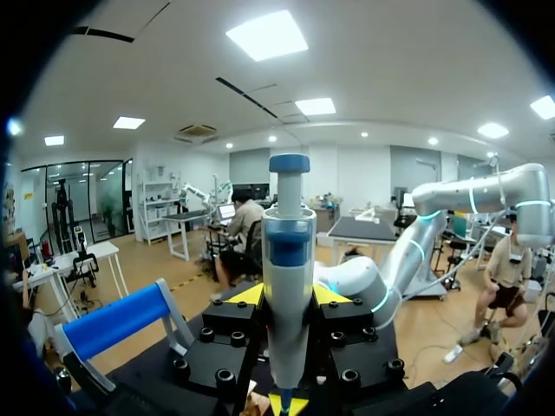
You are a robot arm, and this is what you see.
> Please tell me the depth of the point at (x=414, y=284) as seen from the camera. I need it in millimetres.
Roughly 1772 millimetres.
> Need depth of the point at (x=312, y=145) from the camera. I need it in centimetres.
Roughly 503.5 centimetres.
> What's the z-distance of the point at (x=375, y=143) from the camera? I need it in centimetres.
Roughly 447.2 centimetres.
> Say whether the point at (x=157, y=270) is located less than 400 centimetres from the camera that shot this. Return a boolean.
True
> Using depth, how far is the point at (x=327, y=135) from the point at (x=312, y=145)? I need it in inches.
Roughly 33.4 inches.
